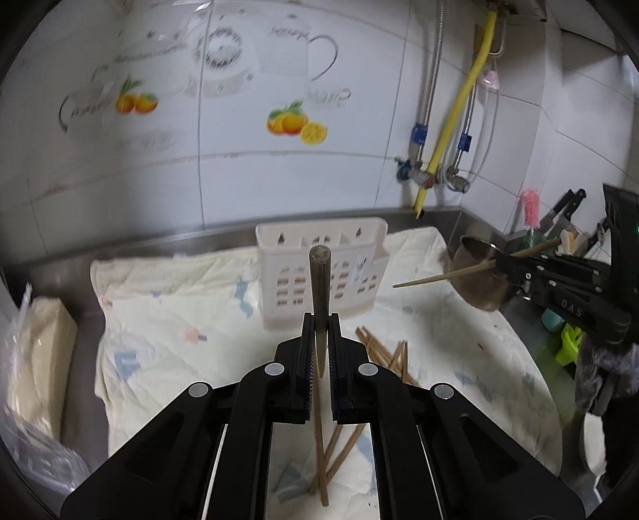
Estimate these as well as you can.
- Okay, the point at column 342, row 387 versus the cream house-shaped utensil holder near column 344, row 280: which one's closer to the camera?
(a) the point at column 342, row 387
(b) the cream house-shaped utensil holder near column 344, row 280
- (a)
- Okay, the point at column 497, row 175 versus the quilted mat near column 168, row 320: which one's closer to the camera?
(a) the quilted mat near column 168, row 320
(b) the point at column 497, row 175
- (a)
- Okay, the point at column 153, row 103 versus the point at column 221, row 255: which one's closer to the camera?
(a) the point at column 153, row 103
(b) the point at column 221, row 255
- (a)
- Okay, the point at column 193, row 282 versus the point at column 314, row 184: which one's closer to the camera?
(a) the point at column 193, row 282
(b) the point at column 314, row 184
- (a)
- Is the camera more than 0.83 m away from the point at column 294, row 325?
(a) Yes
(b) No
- (b)
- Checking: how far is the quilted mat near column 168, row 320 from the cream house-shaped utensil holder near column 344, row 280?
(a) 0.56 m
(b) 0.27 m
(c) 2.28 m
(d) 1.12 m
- (b)
